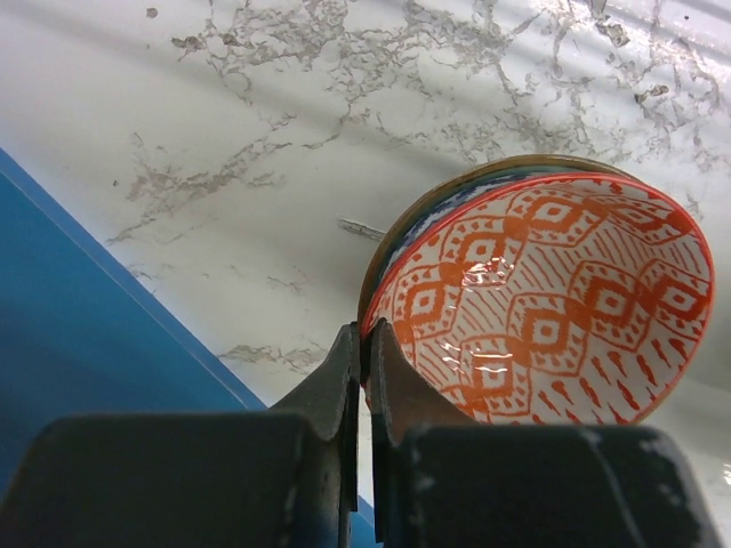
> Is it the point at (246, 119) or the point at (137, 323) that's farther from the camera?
The point at (137, 323)
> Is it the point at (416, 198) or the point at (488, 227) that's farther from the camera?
The point at (416, 198)
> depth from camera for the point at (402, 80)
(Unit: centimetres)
19.1 cm
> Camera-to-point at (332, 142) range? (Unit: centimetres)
20.3 cm
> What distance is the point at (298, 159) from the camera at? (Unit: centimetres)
20.7 cm
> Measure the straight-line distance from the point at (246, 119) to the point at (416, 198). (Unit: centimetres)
8.6 cm
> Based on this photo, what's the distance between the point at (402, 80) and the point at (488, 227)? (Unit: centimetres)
7.4 cm
